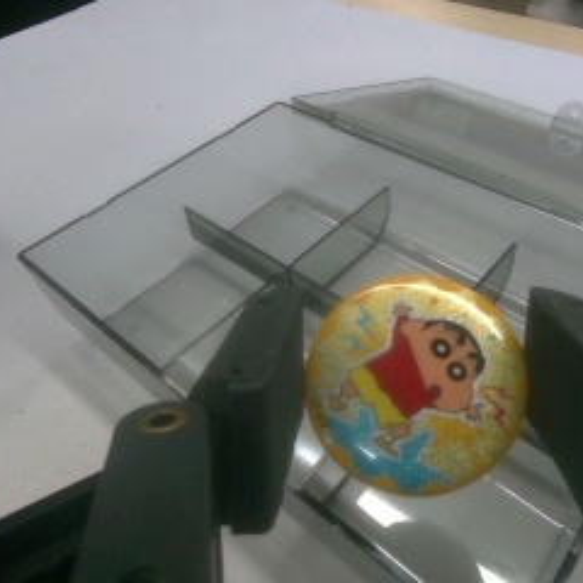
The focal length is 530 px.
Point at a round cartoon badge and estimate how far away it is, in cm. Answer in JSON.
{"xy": [416, 370], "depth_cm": 8.5}
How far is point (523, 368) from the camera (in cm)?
8.7
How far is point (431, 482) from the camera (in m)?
0.079
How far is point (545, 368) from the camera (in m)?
0.086
